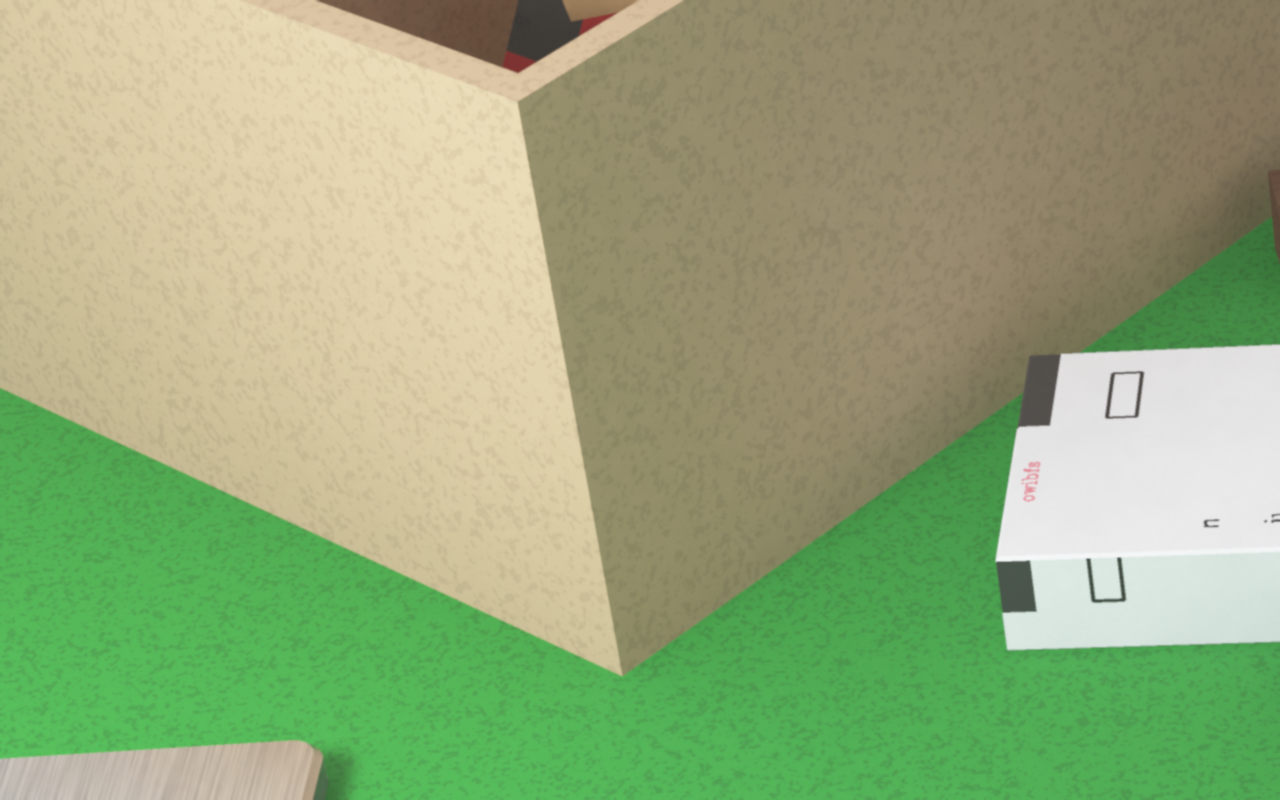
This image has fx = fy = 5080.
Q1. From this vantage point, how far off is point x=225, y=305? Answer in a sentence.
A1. It's 1.36 m away.

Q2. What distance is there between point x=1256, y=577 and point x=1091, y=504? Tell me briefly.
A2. Estimated: 0.05 m.

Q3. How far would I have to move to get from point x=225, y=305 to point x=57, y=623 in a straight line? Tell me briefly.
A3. Approximately 0.10 m.

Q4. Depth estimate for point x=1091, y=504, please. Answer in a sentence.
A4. The depth is 1.29 m.

